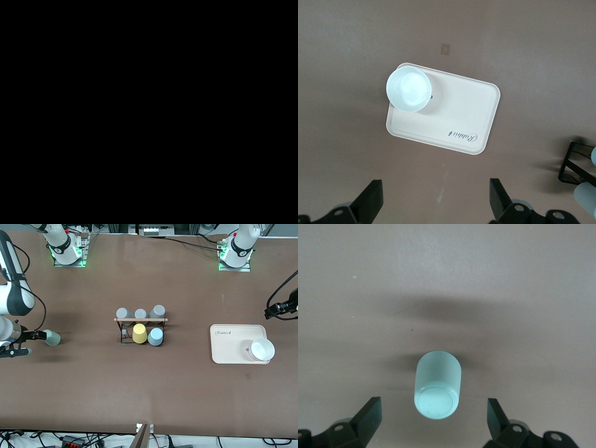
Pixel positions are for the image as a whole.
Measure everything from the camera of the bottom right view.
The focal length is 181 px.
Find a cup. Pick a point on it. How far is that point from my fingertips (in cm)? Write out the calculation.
Where the fingertips would meet: pixel (436, 402), depth ~ 16.4 cm
Cup: pixel (438, 383), depth ~ 21.8 cm
Forward = object depth - fingertip depth = 21.8 - 16.4 = 5.4 cm
Right of the fingertips ~ -0.1 cm
Down from the fingertips ~ -0.4 cm
Distance = sqrt(forward**2 + right**2 + down**2) = sqrt(5.4**2 + (-0.1)**2 + (-0.4)**2) = 5.4 cm
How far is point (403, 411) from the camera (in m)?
0.32
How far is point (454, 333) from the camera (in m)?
0.28
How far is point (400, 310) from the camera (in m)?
0.27
